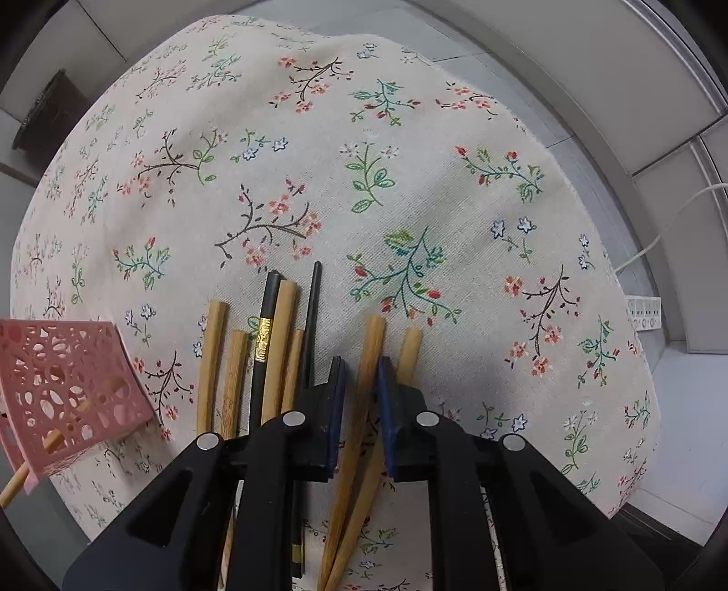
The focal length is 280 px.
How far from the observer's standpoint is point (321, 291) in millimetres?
126

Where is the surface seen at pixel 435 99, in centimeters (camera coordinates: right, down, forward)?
(4.4, -12.1, 13.6)

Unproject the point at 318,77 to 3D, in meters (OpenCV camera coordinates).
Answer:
(-0.030, -0.144, 0.140)

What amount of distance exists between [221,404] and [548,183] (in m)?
0.22

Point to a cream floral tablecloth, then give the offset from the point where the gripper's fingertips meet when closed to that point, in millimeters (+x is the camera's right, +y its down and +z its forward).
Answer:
(409, 181), offset (23, -92, -2)

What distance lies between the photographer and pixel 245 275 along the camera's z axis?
128 millimetres

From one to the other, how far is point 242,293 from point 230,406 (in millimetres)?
56

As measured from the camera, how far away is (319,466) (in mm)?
65

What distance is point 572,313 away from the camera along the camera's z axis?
0.12 meters

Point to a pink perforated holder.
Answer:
[68, 387]

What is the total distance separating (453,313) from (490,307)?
19 millimetres

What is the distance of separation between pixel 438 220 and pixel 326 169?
0.204 feet

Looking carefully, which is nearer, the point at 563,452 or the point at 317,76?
the point at 563,452

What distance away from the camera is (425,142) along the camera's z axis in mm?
131

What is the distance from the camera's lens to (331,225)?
12.9cm

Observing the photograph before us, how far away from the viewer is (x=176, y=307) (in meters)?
0.13

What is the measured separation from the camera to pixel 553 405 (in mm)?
120
